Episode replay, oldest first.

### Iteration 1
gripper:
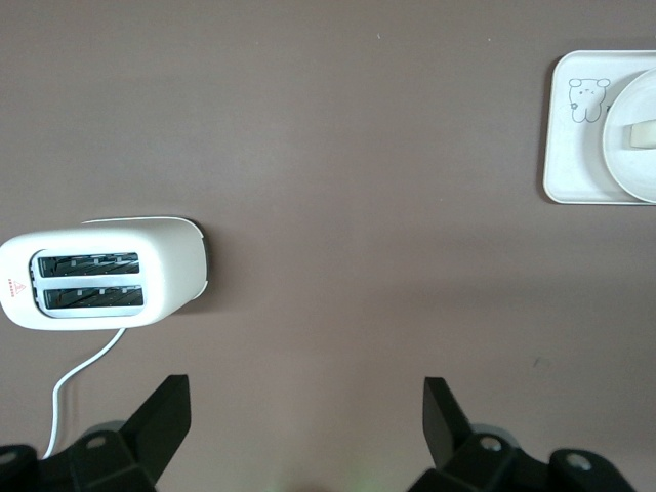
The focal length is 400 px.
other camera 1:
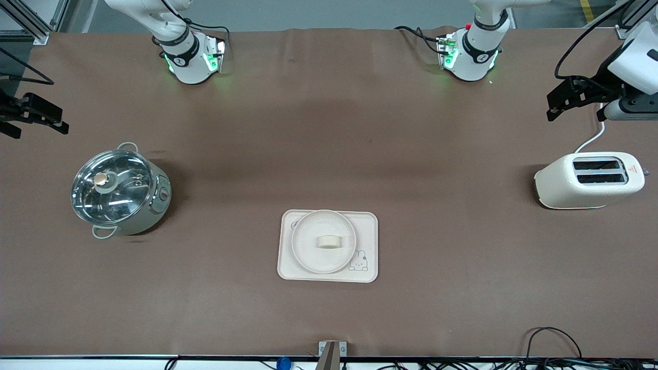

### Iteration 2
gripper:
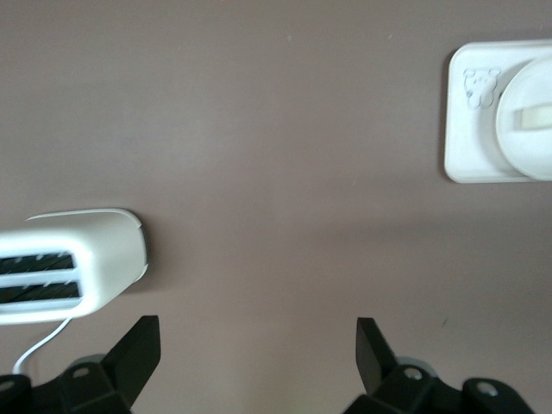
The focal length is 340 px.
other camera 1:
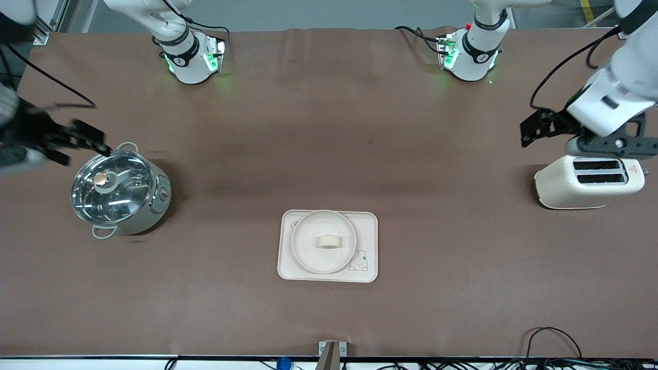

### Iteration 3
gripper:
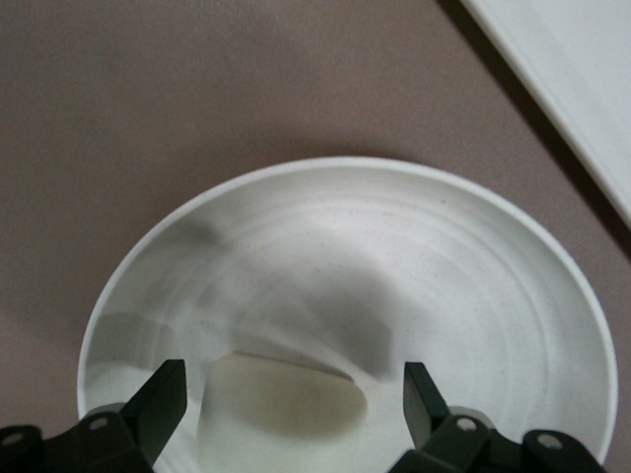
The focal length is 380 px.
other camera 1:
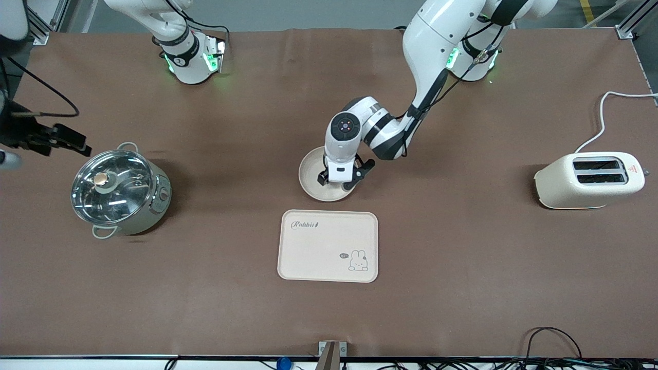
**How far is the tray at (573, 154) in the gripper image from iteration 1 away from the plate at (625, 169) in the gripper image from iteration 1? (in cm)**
Roughly 8.5 cm

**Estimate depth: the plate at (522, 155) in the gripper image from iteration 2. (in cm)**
Roughly 56.4 cm

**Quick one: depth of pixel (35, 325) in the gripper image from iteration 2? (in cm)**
Roughly 62.8 cm

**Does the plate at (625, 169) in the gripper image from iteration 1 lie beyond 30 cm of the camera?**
Yes

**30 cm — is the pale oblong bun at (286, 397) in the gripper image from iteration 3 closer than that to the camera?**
Yes

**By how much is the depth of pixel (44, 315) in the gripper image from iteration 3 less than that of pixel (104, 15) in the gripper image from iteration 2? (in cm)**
38.0 cm

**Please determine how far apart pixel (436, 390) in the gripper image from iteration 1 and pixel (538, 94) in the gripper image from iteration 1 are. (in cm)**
Roughly 60.2 cm

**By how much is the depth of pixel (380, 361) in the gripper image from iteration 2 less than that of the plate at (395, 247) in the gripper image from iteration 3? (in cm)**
2.9 cm

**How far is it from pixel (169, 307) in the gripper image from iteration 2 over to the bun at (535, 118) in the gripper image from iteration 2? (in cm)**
Roughly 71.6 cm

